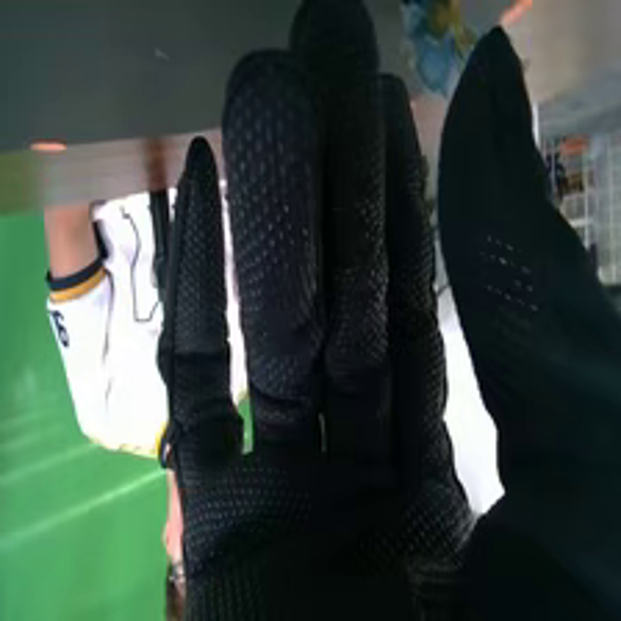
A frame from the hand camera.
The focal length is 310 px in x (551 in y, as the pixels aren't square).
Is pixel (59, 295) more than 0.4 metres from where the picture was taken?
Answer: Yes.
Which is closer to where the photo was taken from, pixel (23, 248) or pixel (42, 106)?
Answer: Pixel (42, 106).
Which is closer to the camera if you compare pixel (120, 483) and pixel (142, 106)?
Answer: Pixel (142, 106).
Need to know the nearer one: pixel (18, 575) or pixel (54, 48).
Answer: Pixel (54, 48).
